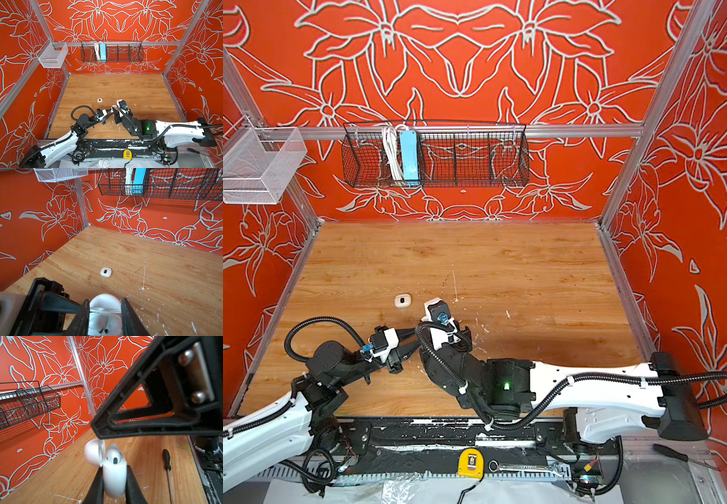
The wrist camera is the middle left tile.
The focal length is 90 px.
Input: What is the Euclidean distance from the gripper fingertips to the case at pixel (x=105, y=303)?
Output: My estimate: 0.024 meters.
